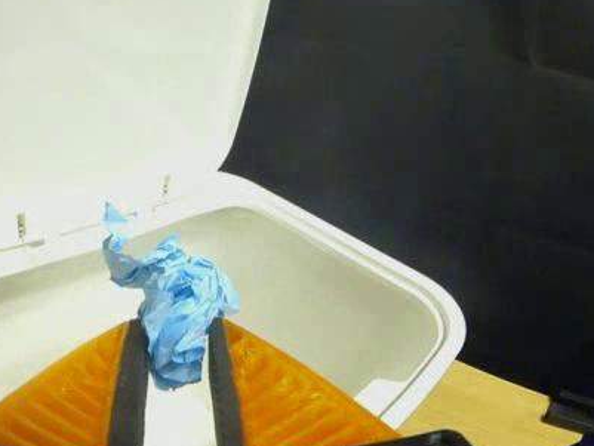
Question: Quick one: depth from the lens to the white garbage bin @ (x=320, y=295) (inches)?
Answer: 11.5 inches, roughly.

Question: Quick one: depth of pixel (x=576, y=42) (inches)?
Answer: 27.2 inches, roughly.

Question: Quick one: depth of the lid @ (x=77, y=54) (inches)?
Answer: 6.7 inches, roughly.

